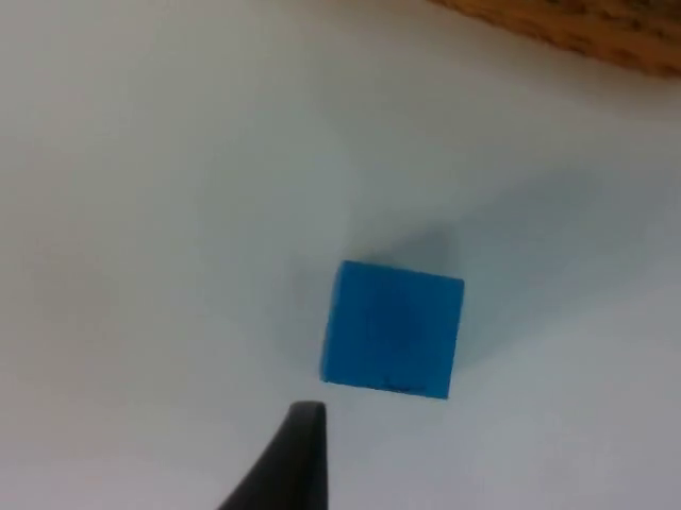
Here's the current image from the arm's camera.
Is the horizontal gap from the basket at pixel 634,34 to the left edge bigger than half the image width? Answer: yes
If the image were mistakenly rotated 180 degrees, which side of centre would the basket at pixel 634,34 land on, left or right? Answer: left
